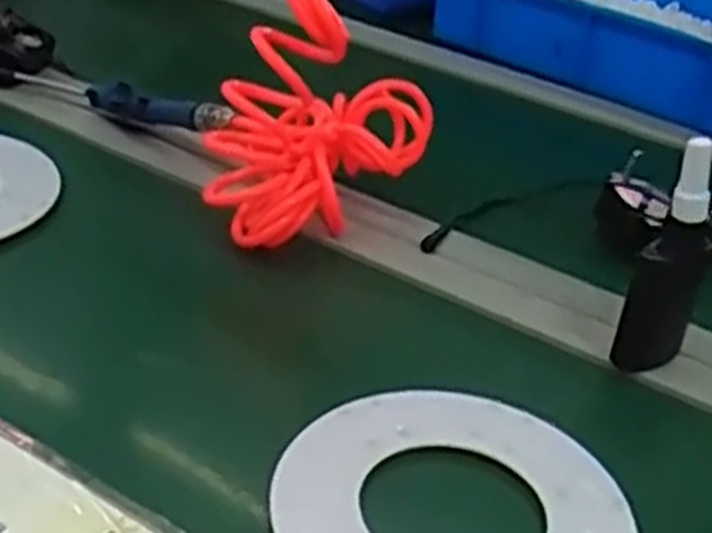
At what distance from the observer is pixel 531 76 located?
1.133 m

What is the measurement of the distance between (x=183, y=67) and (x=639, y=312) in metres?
1.223

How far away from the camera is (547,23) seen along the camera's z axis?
1.108 m

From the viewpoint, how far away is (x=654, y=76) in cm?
106.2

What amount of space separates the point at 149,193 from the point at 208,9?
0.957 meters

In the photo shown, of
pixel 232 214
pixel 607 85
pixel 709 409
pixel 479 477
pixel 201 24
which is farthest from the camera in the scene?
pixel 201 24

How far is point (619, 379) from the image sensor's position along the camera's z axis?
2.279 feet

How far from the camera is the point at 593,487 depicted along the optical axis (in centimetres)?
58.4

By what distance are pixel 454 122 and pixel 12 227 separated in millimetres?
556

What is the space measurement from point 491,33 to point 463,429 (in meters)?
0.663

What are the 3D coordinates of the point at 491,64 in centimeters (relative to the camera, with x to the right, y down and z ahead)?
(14.9, -22.3, 115.5)

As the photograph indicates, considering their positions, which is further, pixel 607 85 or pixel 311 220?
pixel 607 85

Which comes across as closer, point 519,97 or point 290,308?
point 290,308

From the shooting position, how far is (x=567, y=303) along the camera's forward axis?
2.478ft

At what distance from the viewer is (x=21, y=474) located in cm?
55.4

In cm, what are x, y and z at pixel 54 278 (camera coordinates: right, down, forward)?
(-22.0, 0.9, 74.7)

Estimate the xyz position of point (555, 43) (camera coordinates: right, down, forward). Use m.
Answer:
(0.211, -0.236, 1.113)

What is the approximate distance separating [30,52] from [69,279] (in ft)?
1.120

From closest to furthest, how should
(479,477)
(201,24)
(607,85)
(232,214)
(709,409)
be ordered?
(479,477) < (709,409) < (232,214) < (607,85) < (201,24)

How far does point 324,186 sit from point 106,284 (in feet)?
0.578

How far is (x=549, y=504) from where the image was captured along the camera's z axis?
57.0 centimetres

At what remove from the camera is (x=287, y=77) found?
76.6 cm

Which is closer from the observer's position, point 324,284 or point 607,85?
point 324,284
